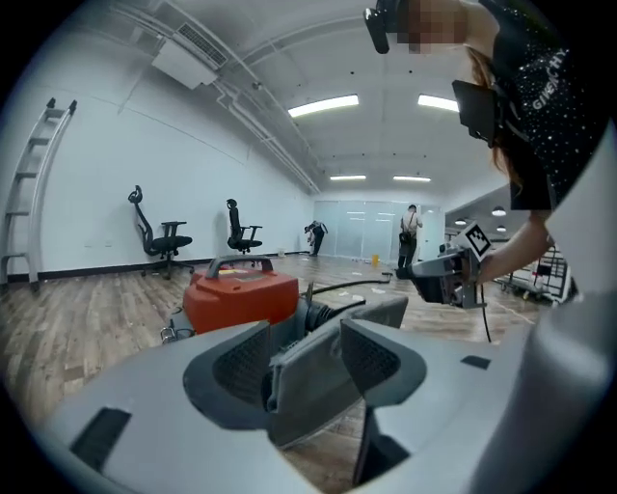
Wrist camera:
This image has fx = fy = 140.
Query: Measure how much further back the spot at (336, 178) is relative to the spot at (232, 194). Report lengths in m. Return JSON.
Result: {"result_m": 2.22}
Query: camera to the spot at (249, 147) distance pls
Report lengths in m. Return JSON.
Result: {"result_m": 3.11}
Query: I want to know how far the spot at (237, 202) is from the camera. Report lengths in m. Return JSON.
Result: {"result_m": 3.07}
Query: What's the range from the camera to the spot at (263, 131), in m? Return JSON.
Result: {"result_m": 2.67}
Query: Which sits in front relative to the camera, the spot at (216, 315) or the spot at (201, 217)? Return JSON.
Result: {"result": "spot at (216, 315)"}
